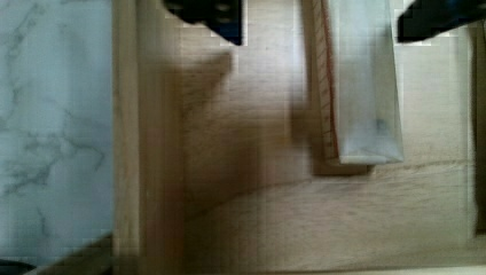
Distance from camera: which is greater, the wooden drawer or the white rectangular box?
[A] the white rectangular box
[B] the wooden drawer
B
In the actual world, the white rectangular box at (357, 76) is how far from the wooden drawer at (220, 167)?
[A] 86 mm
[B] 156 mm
A
